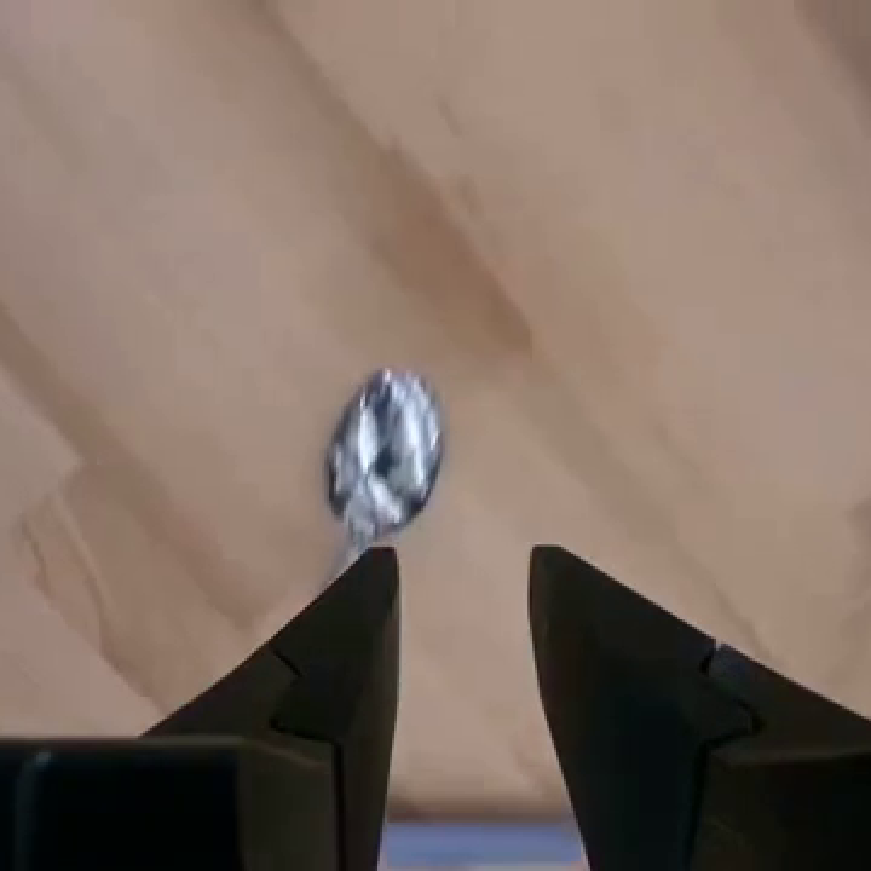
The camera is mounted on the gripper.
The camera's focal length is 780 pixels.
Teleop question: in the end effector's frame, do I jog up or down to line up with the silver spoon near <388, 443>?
Down
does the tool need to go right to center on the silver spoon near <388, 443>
No
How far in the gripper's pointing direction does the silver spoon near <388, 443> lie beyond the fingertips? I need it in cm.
Around 13.8cm
